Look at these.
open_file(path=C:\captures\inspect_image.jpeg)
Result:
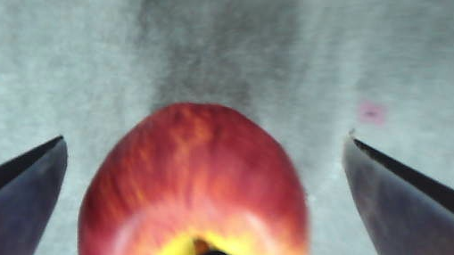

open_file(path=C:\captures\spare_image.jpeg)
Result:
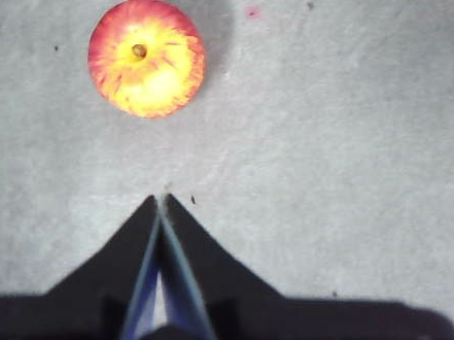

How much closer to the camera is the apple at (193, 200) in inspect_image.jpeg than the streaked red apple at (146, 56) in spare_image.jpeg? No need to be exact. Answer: 7 in
